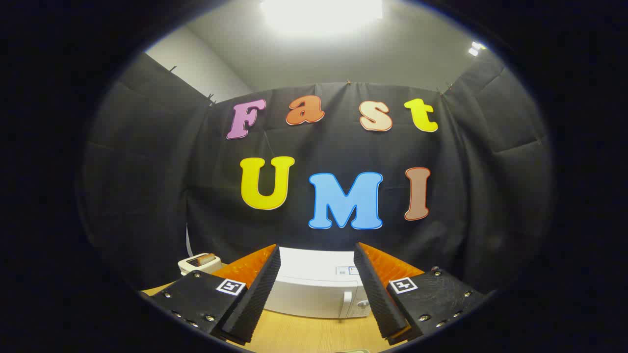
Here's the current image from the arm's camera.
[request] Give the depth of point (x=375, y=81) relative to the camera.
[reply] 170.2 centimeters.
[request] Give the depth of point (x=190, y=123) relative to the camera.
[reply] 75.2 centimeters.
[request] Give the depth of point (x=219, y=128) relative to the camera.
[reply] 87.4 centimeters.
